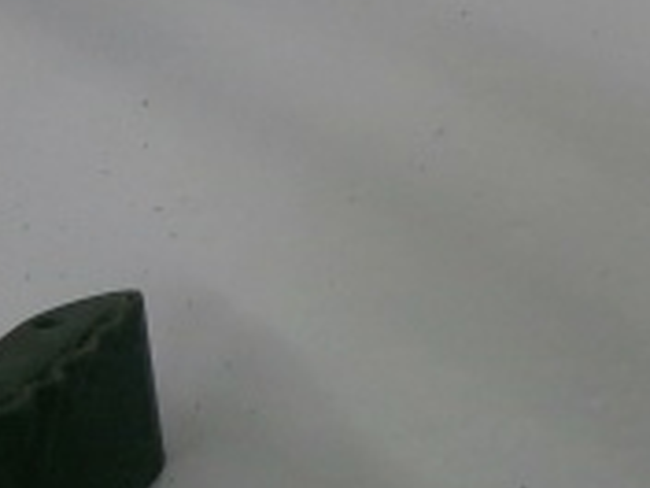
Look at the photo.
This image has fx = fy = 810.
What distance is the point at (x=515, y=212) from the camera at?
128 mm
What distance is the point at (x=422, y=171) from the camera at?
133 mm
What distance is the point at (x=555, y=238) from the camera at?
125 mm
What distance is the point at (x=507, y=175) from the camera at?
130 mm
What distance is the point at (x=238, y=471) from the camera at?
119 mm
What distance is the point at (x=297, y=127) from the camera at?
141 mm
